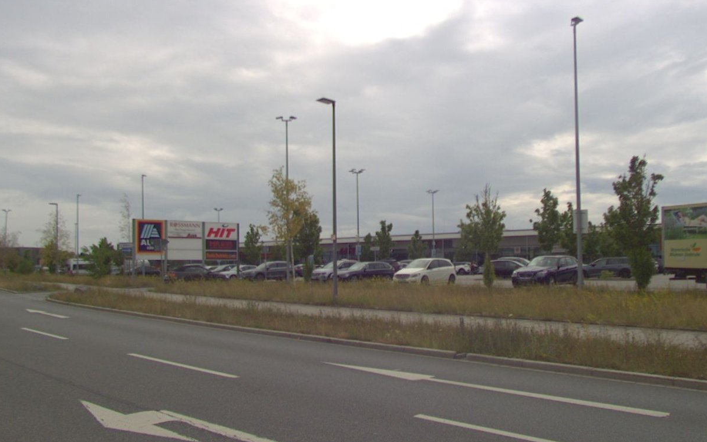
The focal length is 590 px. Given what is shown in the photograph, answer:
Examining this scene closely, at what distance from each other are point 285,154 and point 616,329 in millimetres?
27363

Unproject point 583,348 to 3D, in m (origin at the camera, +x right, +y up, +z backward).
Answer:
(3.49, -1.88, -8.82)

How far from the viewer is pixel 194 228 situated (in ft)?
141

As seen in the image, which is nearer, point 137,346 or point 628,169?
point 137,346

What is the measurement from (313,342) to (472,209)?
50.1 feet

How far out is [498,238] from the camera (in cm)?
2503

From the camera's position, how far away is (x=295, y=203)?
25.9 m

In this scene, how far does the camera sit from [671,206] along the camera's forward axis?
79.5 feet

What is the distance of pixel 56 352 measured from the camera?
9.92 meters

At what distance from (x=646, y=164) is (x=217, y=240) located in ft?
102

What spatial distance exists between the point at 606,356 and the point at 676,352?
0.97 m

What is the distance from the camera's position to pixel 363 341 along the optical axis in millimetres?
11251

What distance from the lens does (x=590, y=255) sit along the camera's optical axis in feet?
182

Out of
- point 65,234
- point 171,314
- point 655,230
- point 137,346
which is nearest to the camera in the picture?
point 137,346

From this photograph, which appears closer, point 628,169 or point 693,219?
point 628,169

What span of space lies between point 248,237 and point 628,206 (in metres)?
53.8

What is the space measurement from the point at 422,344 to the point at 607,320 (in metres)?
6.04

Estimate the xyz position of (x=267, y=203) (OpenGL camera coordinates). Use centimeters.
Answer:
(-380, 73, -2597)

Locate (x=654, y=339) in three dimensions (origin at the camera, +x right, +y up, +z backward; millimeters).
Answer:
(5396, -2069, -10398)

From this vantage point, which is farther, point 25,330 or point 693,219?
point 693,219

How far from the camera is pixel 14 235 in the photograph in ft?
246

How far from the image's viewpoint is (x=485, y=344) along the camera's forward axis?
414 inches

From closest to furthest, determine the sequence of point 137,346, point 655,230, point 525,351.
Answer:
point 525,351 → point 137,346 → point 655,230
